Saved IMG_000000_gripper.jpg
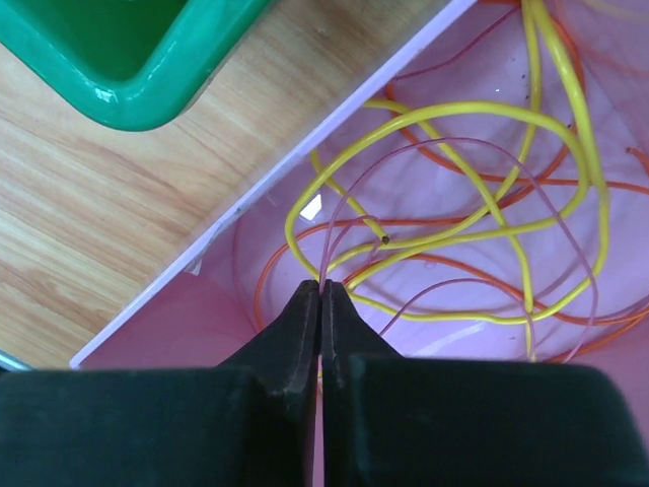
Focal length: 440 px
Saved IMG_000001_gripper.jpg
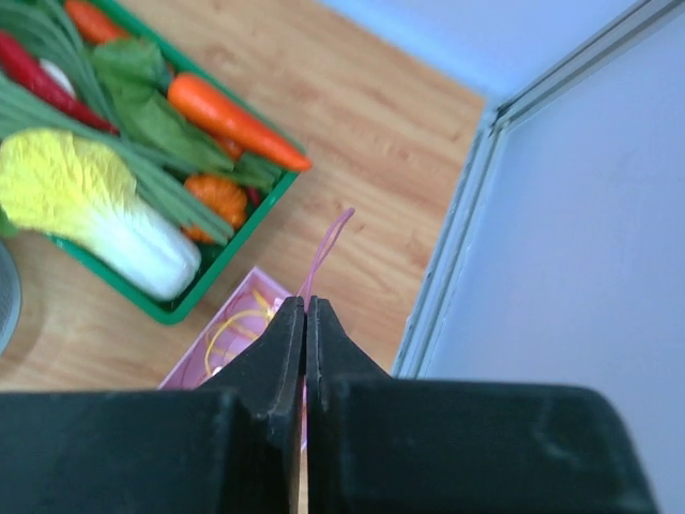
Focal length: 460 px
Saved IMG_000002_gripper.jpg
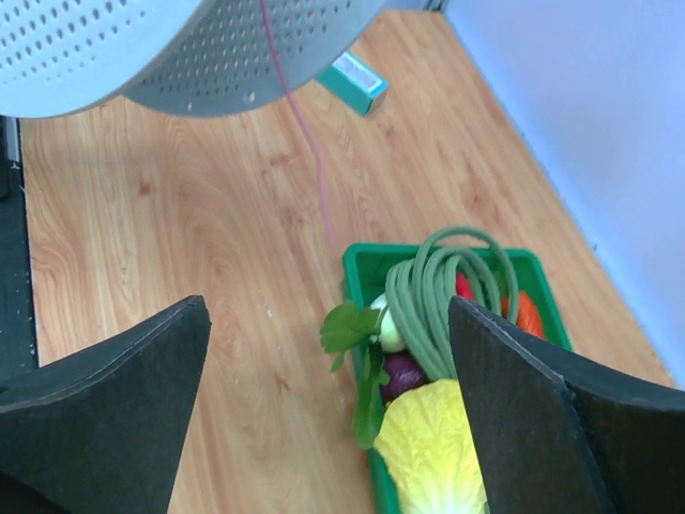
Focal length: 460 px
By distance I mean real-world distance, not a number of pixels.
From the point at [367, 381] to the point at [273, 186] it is 11.2 inches.
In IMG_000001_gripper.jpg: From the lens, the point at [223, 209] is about 18.9 inches away.
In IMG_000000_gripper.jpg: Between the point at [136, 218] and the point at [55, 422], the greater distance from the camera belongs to the point at [136, 218].
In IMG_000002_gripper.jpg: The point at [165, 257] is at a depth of 18.7 inches.
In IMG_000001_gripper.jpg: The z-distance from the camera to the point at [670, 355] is 13.5 inches.
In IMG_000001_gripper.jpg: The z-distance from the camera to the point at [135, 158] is 17.3 inches.
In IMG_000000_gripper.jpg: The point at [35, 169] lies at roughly 7.3 inches from the camera.
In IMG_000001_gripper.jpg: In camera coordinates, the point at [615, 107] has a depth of 20.7 inches.
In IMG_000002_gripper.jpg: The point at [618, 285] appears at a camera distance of 26.4 inches.
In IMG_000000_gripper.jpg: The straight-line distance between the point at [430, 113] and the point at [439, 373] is 4.5 inches.
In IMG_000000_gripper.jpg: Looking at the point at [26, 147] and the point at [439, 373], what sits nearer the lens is the point at [439, 373].
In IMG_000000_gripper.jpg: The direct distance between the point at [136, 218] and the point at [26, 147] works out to 2.1 inches.
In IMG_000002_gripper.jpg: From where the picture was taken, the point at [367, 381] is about 14.9 inches away.
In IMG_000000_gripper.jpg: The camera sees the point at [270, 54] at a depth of 5.8 inches.
